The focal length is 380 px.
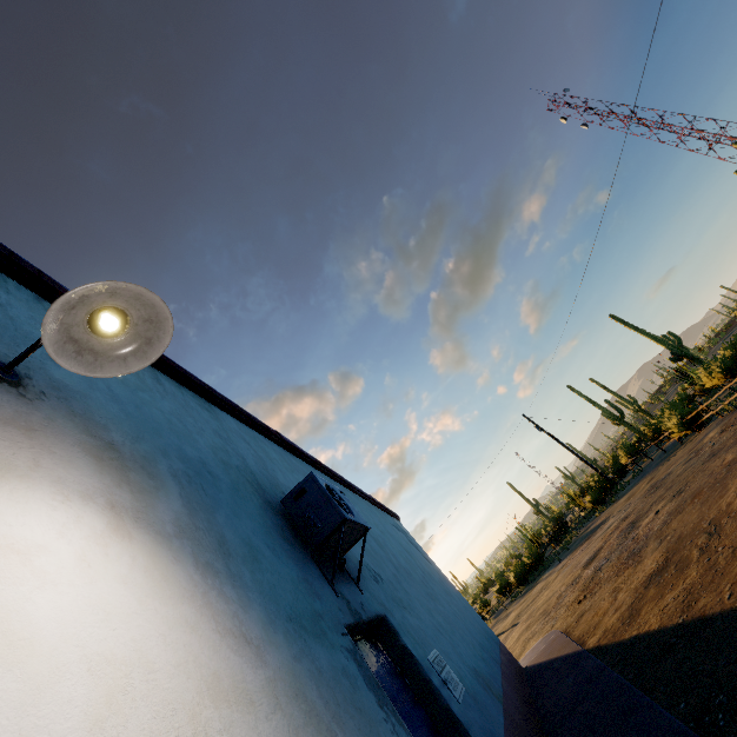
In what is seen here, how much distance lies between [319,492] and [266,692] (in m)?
1.80

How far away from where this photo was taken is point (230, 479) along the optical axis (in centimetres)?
290

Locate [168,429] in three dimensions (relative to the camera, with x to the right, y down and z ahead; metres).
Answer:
(-1.43, 0.44, 2.68)

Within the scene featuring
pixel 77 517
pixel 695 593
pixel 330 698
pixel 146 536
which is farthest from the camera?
pixel 695 593

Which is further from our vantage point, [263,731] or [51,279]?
[51,279]

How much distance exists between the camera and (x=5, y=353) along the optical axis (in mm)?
1779

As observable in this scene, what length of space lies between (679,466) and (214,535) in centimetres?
1875

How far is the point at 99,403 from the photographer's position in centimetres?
215

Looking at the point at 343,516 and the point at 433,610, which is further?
the point at 433,610

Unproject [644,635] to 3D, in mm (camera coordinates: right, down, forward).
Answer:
(3919, 3802, 5337)

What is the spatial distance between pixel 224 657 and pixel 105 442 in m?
1.17

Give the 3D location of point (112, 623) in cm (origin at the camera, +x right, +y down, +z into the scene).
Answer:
(-81, 81, 118)

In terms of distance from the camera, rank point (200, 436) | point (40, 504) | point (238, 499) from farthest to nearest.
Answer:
point (200, 436)
point (238, 499)
point (40, 504)

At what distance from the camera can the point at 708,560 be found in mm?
5512

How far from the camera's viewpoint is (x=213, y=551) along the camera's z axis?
1957mm

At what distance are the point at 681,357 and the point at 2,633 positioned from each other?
39556 mm

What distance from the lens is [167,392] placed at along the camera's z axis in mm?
3242

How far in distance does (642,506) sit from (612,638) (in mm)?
9962

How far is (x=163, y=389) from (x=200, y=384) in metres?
0.81

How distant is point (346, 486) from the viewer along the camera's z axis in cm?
783

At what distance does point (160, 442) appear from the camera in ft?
7.92

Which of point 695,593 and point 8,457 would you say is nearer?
point 8,457

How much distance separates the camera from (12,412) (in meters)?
1.52
